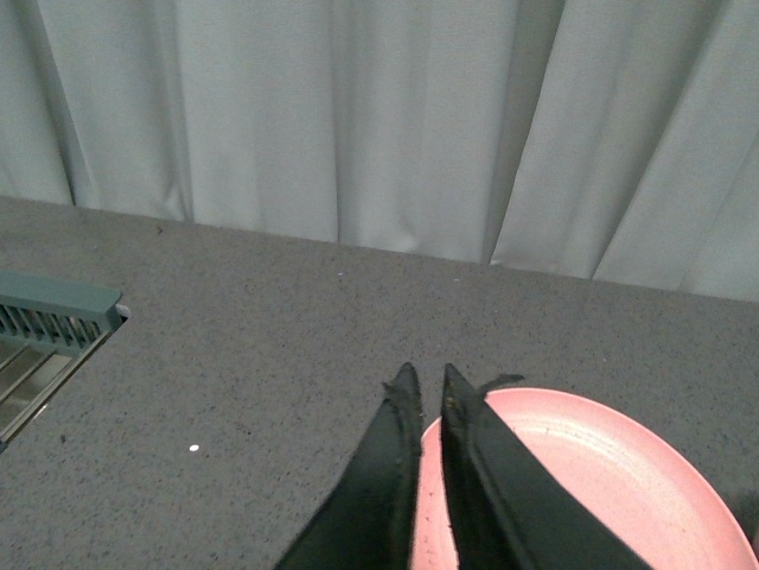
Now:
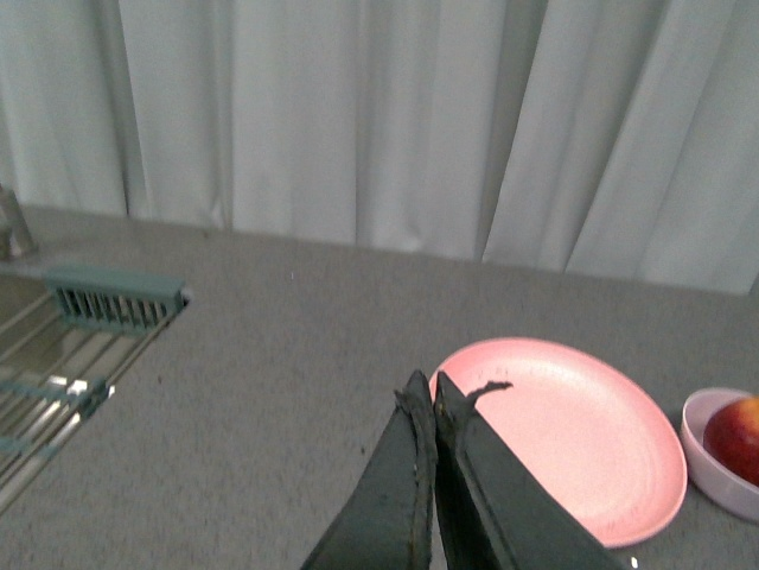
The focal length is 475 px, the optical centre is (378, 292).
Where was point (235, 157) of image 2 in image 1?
[188, 136]
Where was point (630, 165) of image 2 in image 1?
[686, 150]
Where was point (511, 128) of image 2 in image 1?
[530, 100]
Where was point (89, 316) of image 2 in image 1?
[15, 332]
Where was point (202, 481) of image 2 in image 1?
out of view
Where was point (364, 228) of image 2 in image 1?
[347, 223]
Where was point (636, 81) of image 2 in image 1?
[704, 34]
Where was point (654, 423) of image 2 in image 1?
[721, 525]
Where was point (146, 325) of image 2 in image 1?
[80, 341]
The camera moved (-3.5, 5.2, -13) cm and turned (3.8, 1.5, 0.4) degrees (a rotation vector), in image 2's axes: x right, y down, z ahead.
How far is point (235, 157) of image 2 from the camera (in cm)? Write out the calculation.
In image 1: (188, 136)
Lens distortion: small
Without the rotation = (188, 136) rotated by (-3.8, -1.5, -0.4) degrees = (176, 170)
Shift in x = 176 - 235 = -59 px
Pixels from centre = 176 - 378 = -202 px
Depth = (focal length * move right - pixels from centre * move ahead) / shift = (475 * (-3.5) - (-202) * (-13)) / (-59) = (-1662.5 - 2626) / (-59) = -4288.5 / (-59) = 72.7 cm
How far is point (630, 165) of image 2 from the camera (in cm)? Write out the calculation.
In image 1: (686, 150)
Lens distortion: small
Without the rotation = (686, 150) rotated by (-3.8, -1.5, -0.4) degrees = (663, 184)
Shift in x = 663 - 630 = 33 px
Pixels from centre = 663 - 378 = 285 px
Depth = (focal length * move right - pixels from centre * move ahead) / shift = (475 * (-3.5) - 285 * (-13)) / 33 = (-1662.5 - (-3705)) / 33 = 2042.5 / 33 = 61.9 cm
